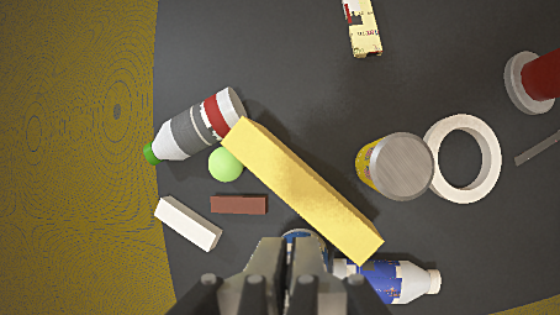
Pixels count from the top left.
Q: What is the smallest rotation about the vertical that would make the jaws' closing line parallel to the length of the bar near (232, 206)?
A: 2 deg
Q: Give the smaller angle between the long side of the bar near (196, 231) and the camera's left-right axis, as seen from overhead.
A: 30 deg
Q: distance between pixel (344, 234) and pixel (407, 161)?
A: 9 cm
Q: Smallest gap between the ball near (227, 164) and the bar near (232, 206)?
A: 2 cm
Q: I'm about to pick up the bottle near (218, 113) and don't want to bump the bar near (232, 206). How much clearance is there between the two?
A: 6 cm
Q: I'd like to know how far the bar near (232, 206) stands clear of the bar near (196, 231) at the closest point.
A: 2 cm
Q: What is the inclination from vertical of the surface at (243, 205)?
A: 90 deg
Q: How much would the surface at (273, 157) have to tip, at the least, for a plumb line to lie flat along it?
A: 90 deg
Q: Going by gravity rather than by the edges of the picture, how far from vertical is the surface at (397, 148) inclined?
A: 90 deg
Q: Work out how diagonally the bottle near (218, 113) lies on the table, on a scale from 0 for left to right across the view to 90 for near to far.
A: 23 deg
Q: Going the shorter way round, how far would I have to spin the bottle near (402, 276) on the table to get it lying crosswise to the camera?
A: 2 deg
